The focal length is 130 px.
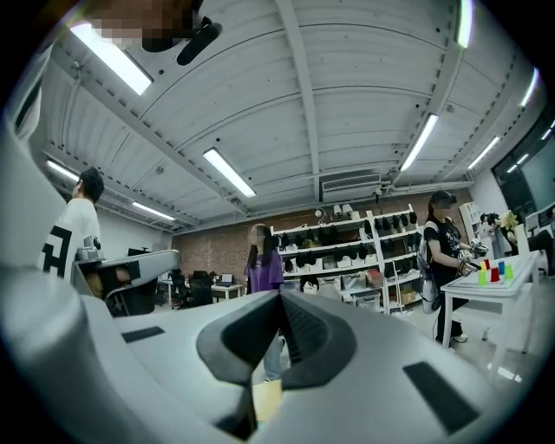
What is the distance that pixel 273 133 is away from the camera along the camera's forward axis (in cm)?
163.9

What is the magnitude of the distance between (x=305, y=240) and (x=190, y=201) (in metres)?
3.082

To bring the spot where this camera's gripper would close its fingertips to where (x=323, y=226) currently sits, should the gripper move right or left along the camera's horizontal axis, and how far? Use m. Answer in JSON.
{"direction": "right", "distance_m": 0.815}

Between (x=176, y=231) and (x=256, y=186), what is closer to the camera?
(x=256, y=186)

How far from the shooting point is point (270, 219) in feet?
11.633

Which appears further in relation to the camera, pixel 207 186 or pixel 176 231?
pixel 176 231

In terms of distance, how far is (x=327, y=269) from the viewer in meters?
2.187

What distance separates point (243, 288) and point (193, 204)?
2.649m

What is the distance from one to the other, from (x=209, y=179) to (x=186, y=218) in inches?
90.69

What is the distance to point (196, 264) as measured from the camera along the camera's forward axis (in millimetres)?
3819

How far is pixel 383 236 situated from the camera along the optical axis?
2078mm

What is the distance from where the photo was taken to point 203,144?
1634mm

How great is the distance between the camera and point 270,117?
1.409 m

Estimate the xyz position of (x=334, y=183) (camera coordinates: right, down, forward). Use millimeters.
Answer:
(1104, -861, 2482)

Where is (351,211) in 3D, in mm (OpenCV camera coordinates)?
(1420, -289, 2399)

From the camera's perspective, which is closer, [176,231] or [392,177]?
[392,177]

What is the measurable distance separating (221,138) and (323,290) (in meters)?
2.836

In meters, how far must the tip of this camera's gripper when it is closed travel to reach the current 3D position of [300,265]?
2.347

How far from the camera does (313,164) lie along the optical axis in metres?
2.029

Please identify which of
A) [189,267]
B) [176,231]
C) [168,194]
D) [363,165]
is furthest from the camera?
[176,231]

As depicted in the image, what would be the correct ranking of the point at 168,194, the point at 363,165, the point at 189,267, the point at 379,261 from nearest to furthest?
1. the point at 379,261
2. the point at 363,165
3. the point at 168,194
4. the point at 189,267

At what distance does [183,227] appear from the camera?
4399mm

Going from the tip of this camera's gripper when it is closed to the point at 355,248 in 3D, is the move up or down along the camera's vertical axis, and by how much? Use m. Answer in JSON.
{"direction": "down", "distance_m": 0.356}

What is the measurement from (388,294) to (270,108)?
11.774 ft

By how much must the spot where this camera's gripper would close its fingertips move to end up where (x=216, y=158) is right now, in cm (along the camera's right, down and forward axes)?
(-83.4, -94.6, 141.5)

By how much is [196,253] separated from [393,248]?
5299 millimetres

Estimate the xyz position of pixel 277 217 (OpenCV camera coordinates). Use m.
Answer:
(-0.077, -0.227, 3.513)
